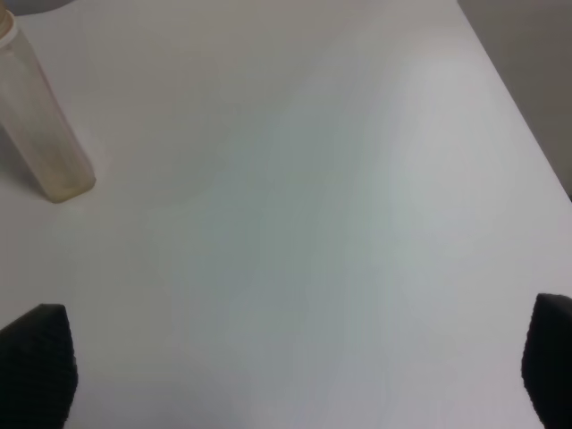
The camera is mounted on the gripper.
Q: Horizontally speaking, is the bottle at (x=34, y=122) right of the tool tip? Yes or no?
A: no
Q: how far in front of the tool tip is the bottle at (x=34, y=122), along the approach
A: Estimated 13.3 in.
